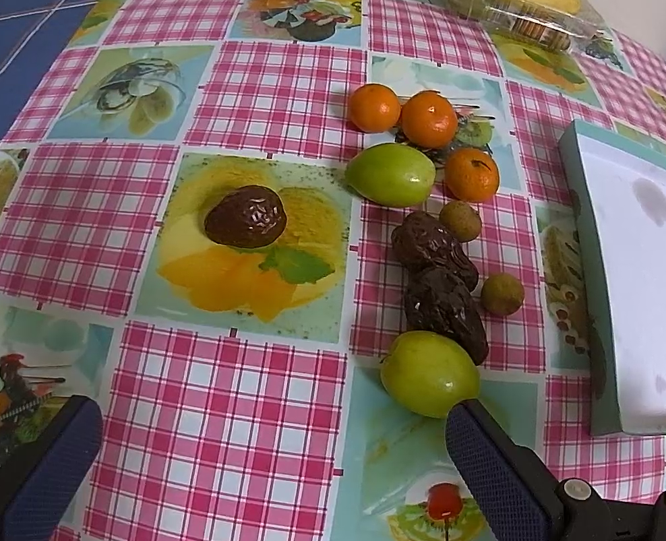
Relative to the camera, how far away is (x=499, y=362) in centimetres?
22.0

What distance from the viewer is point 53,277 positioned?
0.209 m

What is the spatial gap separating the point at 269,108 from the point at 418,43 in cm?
15.5

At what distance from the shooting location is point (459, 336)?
195mm

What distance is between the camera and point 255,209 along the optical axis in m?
0.210

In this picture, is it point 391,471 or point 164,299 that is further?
point 164,299

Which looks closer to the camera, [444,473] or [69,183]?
[444,473]

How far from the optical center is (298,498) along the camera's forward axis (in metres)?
0.177

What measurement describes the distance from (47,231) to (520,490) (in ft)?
0.917

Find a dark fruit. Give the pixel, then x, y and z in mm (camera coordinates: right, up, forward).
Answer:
(244, 216), at (-45, 28, 209)

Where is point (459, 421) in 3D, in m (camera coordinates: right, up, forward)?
(0.035, -0.040, 0.103)

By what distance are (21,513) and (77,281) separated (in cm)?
18.7

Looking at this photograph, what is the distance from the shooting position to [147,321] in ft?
0.679

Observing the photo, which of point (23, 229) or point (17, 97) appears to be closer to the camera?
point (23, 229)

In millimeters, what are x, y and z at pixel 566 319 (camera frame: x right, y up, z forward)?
(152, -30, 236)

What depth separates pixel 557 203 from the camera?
27.2 centimetres

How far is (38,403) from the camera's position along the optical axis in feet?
0.584

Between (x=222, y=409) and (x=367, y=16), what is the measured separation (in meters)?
0.353
